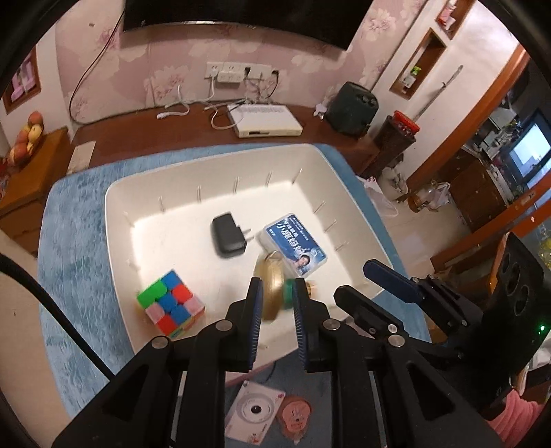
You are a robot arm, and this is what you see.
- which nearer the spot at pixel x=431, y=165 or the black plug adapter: The black plug adapter
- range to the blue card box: 277 mm
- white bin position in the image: x=121, y=193
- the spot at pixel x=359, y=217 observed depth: 312 mm
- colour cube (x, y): x=170, y=303
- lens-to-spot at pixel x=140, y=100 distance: 696 mm
